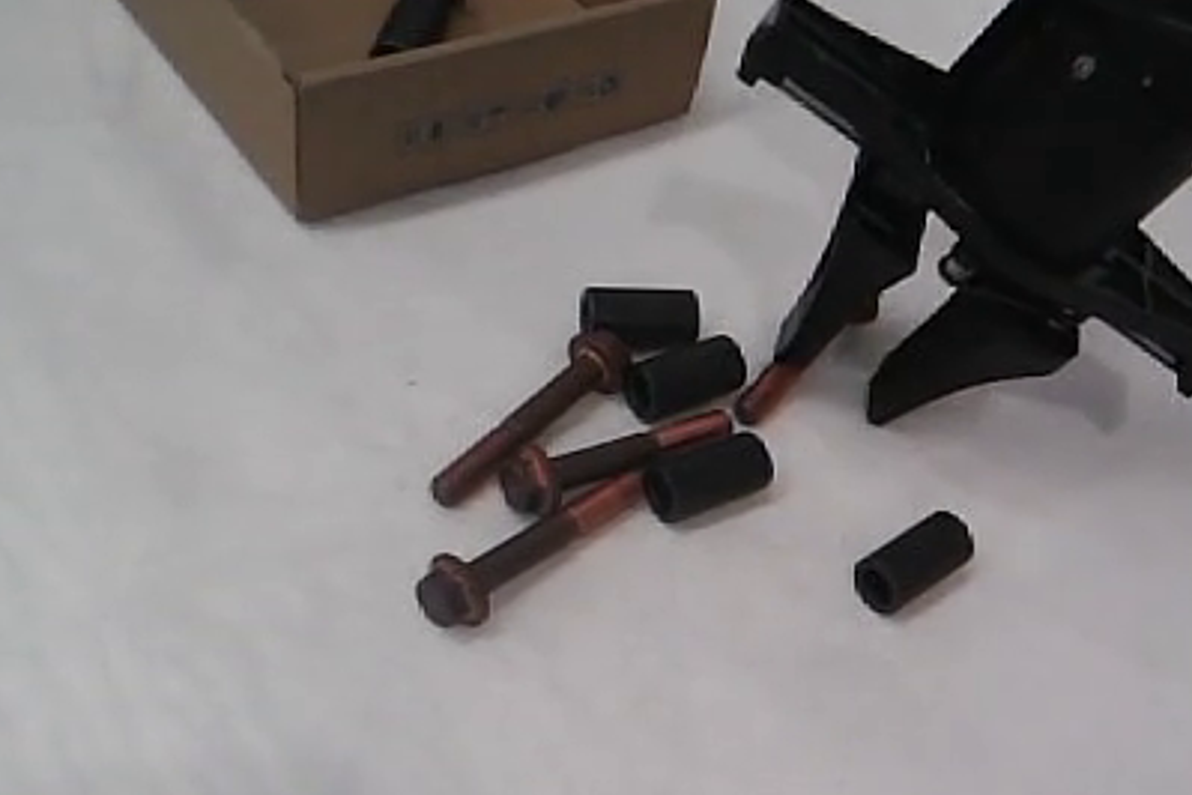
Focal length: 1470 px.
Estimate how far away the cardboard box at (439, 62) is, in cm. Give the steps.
Physical span ≈ 15.7 cm
Opposite edges: (174, 62), (700, 62)
Span in the image = 700 - 174 = 526 px
Depth = focal length · physical span / span in the image = 1470 · 15.7 / 526 = 43.9 cm
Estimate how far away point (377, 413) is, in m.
0.398
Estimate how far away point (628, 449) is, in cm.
40.1
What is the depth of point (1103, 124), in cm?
35.3
